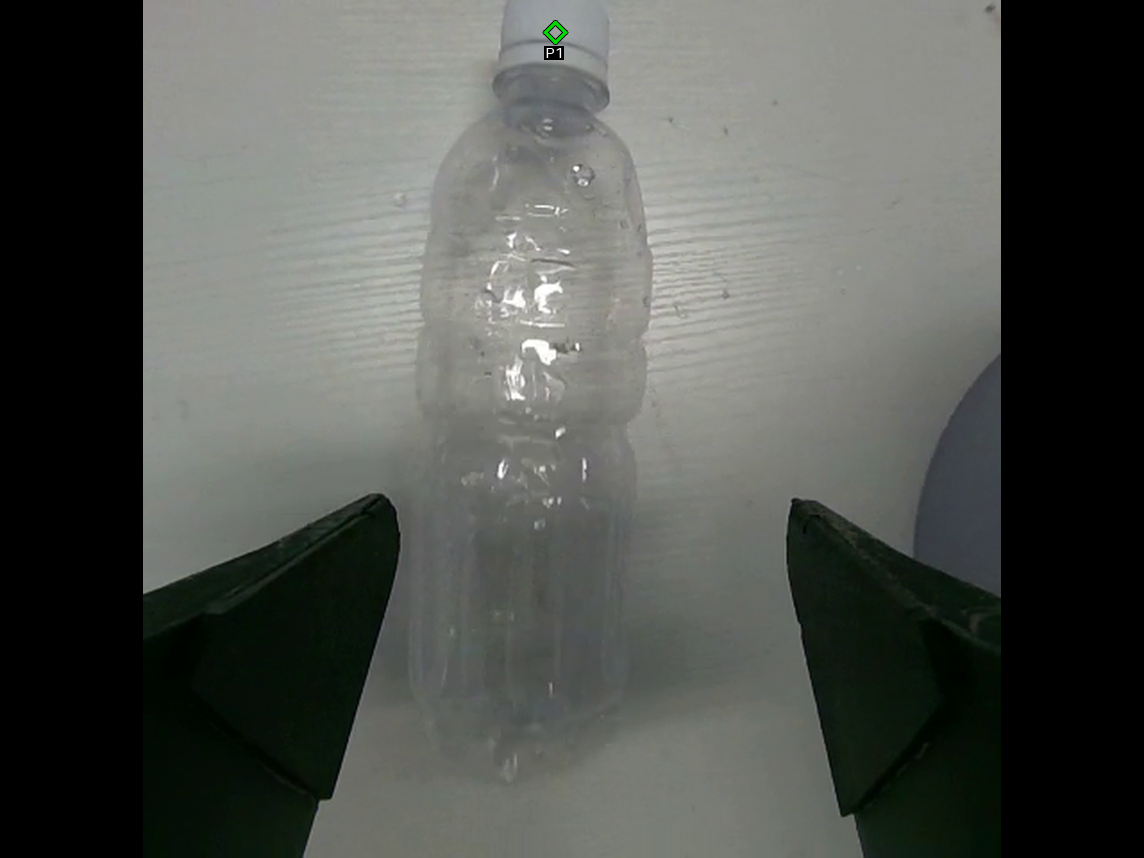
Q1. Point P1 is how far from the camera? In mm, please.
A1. 182 mm

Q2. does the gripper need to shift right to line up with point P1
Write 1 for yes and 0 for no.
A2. 0

